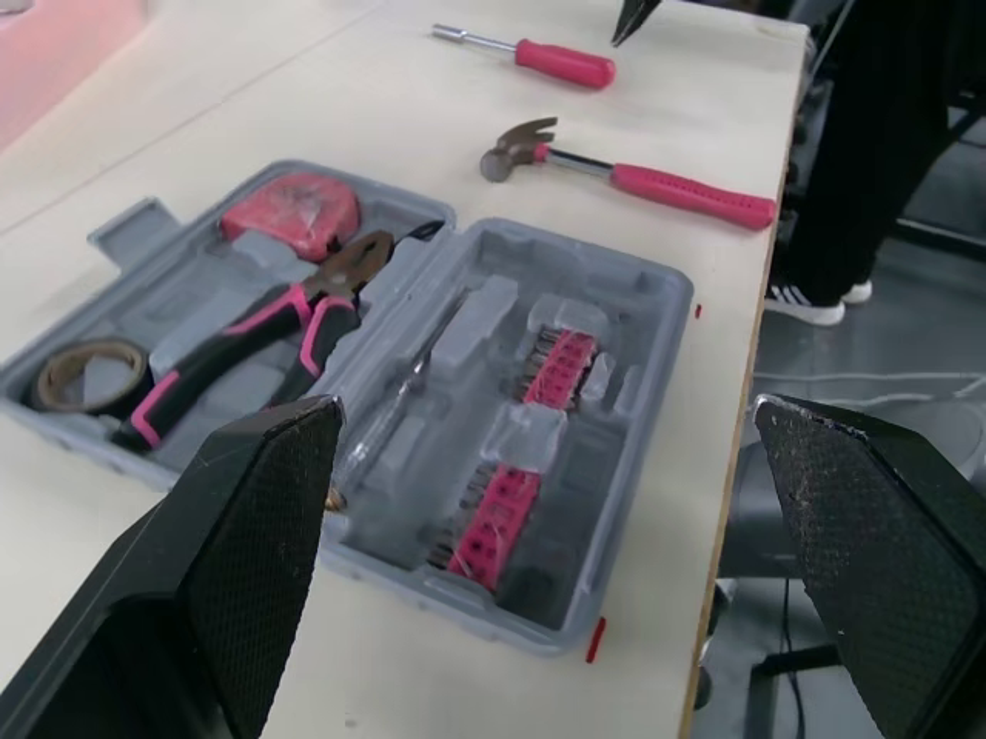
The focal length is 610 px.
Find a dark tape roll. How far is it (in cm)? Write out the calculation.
Position in the image: (63, 368)
Opposite edges: (39, 371), (154, 382)
Apparent size = sqrt((154 - 39)^2 + (382 - 371)^2) = 116 px
Real size ≈ 4.4 cm
Distance from the camera = focal length * real size / apparent size = 610 * 4.4 / 116 = 23.1 cm
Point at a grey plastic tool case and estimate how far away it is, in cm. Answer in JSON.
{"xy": [509, 277], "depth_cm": 30.6}
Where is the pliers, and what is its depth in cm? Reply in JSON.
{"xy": [316, 304], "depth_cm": 28.3}
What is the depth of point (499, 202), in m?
0.363
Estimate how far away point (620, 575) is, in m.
0.216
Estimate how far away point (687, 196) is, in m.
0.375
